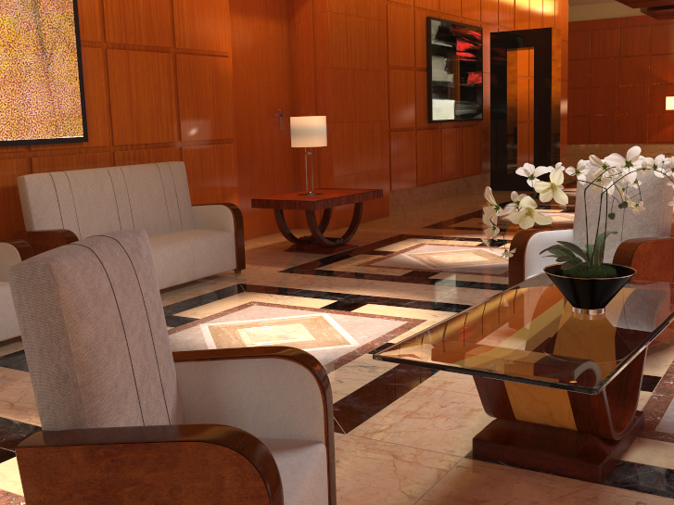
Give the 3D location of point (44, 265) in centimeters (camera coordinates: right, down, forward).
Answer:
(-64, 3, 180)

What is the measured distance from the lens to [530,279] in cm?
375

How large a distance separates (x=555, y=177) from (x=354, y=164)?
6.57 metres

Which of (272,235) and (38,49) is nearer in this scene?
(38,49)

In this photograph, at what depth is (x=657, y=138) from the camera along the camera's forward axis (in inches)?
897

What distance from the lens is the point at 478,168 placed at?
13.3m

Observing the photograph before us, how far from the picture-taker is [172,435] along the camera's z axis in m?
1.73

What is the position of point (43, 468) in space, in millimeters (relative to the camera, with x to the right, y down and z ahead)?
(-630, 463, 1761)

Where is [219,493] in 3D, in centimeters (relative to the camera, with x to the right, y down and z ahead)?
(-24, 50, 170)

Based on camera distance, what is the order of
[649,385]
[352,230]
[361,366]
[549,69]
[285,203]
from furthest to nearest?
[549,69] → [352,230] → [285,203] → [361,366] → [649,385]

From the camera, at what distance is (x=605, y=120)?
922 inches

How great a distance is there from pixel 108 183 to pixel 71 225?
481mm

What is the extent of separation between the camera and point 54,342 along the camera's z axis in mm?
1817

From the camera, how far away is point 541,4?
1564 centimetres

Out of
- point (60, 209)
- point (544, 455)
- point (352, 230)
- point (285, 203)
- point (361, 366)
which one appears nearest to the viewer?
point (544, 455)

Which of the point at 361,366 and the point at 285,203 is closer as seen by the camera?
the point at 361,366

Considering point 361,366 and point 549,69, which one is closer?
point 361,366

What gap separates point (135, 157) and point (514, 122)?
26.5ft

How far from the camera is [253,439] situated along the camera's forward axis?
176 cm

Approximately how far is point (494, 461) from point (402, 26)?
859 centimetres

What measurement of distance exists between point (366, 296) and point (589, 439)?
9.85ft

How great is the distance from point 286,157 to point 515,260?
511 centimetres

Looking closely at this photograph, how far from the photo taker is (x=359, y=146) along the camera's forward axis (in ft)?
31.5
